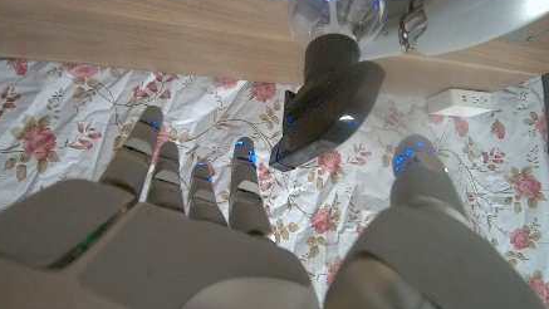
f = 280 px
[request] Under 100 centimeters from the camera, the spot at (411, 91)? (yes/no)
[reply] yes
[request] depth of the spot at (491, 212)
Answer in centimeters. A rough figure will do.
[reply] 78 centimeters
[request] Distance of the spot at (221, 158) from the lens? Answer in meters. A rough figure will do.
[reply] 0.58 meters
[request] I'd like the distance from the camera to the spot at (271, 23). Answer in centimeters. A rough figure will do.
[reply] 44 centimeters
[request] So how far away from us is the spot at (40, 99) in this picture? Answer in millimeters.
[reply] 492 millimeters
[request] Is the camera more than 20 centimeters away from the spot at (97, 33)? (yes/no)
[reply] yes
